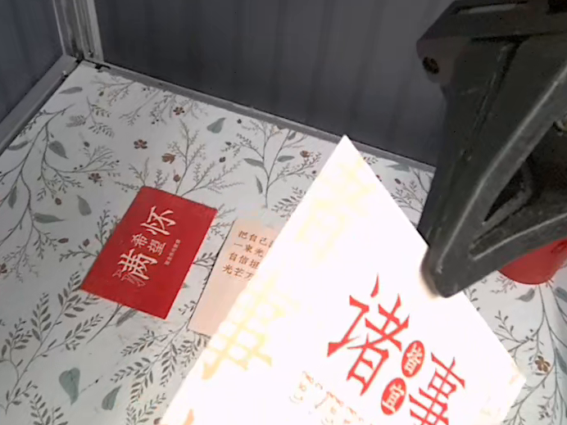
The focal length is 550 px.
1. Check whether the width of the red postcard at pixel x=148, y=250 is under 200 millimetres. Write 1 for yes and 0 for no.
1
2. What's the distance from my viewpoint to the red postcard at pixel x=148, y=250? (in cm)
~58.9 centimetres
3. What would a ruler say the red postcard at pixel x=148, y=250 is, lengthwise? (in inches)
~5.4 inches
